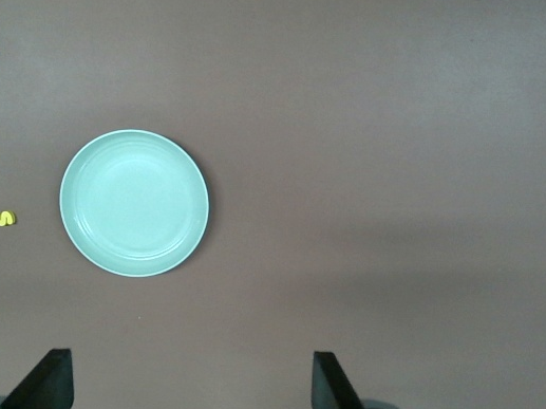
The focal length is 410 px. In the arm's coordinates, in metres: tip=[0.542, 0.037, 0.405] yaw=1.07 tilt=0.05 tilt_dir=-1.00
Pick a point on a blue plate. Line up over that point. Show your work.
Blue plate: at (132, 199)
Spot straight below the gripper: (220, 207)
Gap right in the picture: about -0.120 m
Gap up in the picture: about 0.014 m
Picture right, in the arm's axes = (cos(yaw), sin(yaw)) = (cos(1.07), sin(1.07)) = (0.480, 0.877)
Picture up, in the arm's axes = (-sin(yaw), cos(yaw)) = (-0.877, 0.480)
Move = gap right * picture right + gap up * picture up = -0.120 * (0.480, 0.877) + 0.014 * (-0.877, 0.480) = (-0.070, -0.099) m
Goal = tip + move = (0.542, 0.037) + (-0.070, -0.099) = (0.472, -0.062) m
Distance to move = sqrt((-0.070)^2 + (-0.099)^2) = 0.121 m
Already lined up (within 0.02 m)? 0.121 >= 0.02, so no
